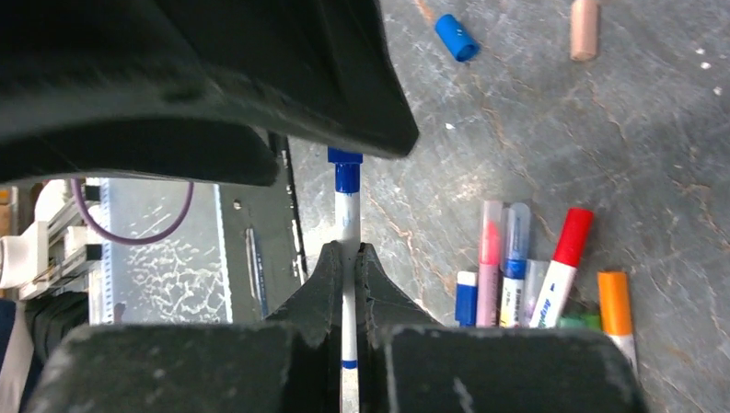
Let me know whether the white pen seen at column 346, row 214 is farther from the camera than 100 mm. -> Yes.
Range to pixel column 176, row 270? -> 502 mm or so.
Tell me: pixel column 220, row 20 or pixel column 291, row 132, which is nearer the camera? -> Pretty sure it's pixel column 220, row 20.
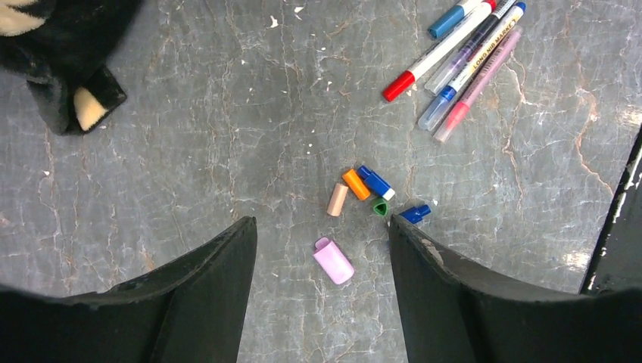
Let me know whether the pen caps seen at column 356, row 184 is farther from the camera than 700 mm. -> No.
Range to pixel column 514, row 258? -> 318 mm or so.
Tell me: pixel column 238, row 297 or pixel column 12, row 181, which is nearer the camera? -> Pretty sure it's pixel column 238, row 297.
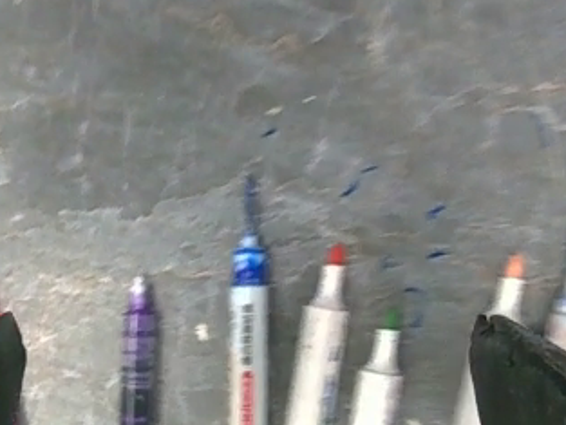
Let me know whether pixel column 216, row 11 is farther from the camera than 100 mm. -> Yes.
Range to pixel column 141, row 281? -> 249 mm or so.
